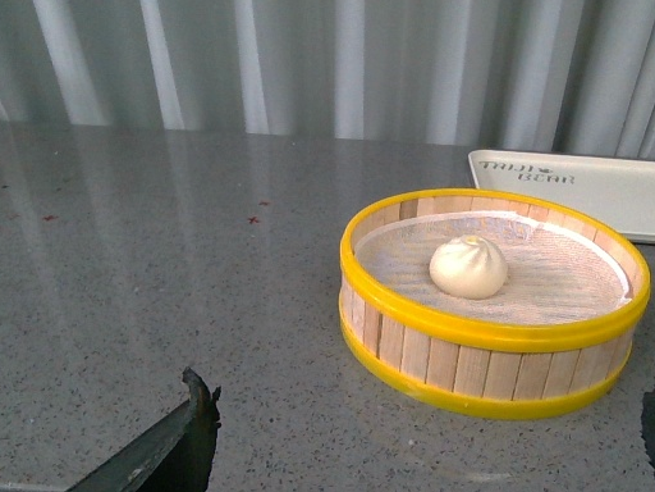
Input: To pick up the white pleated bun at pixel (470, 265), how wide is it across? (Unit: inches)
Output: ~2in
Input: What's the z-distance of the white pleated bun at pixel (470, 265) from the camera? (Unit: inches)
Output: ~15in
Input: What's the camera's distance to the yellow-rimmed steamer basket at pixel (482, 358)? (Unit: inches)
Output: ~12in
